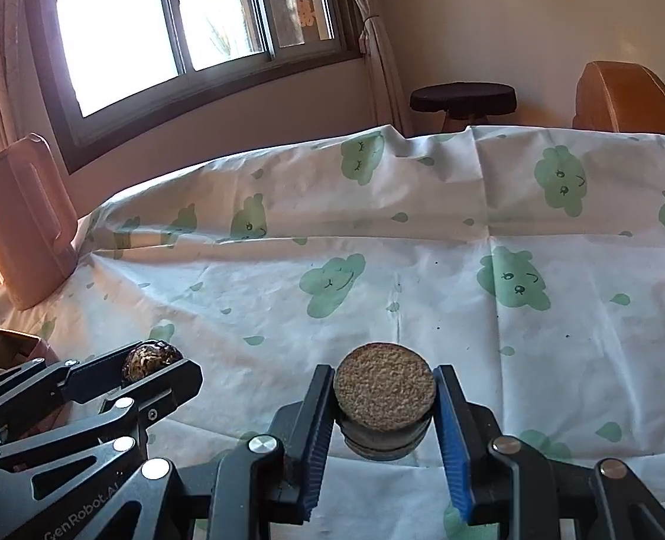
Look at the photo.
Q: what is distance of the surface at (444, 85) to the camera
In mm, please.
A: Somewhere near 1920mm.
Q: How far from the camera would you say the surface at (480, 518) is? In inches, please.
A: Roughly 2.3in from the viewpoint.
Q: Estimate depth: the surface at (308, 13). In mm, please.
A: 1729mm, roughly.
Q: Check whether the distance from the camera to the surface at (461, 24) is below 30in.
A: nope
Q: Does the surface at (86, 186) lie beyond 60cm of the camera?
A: yep
